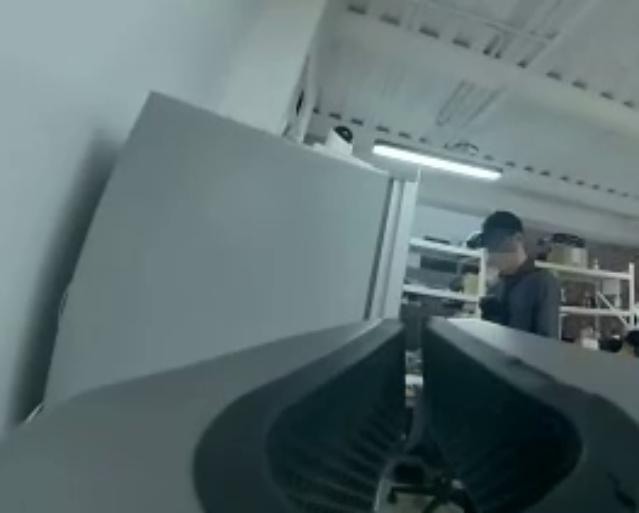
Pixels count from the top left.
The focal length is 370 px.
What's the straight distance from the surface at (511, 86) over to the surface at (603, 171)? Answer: ~198 centimetres
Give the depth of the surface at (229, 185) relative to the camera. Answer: ~66 centimetres
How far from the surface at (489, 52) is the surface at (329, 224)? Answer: ~211 centimetres
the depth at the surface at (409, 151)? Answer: ~287 centimetres
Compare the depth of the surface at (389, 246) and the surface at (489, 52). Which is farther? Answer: The surface at (489, 52)
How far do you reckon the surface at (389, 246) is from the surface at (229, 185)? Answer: ~31 centimetres
